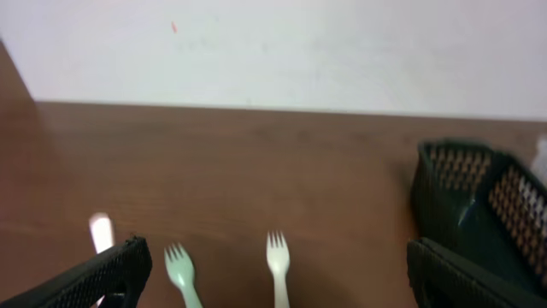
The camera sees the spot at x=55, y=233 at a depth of 0.338 m.
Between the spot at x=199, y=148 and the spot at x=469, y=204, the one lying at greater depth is the spot at x=199, y=148.
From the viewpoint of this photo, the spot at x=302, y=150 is 0.506 m away.
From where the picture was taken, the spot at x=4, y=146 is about 0.476 m away.
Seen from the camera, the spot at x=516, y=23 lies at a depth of 0.501 m.
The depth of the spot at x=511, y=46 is 0.529 m.
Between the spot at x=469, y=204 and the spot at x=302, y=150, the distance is 0.269 m.
